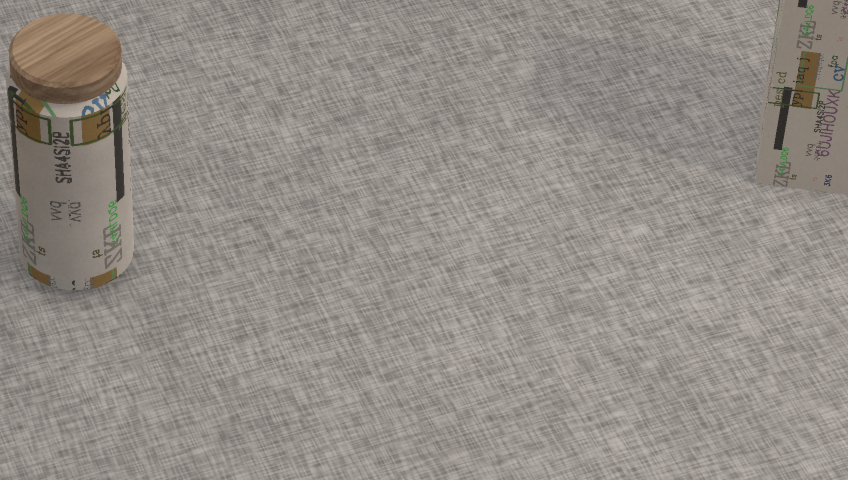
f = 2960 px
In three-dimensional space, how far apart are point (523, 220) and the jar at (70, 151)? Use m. 0.27 m
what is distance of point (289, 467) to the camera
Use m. 1.52 m
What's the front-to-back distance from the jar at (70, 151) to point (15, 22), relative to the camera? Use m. 0.23 m
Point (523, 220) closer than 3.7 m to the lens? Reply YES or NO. YES
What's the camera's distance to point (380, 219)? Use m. 1.65 m
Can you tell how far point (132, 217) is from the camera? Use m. 1.60 m
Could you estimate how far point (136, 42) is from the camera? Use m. 1.75 m
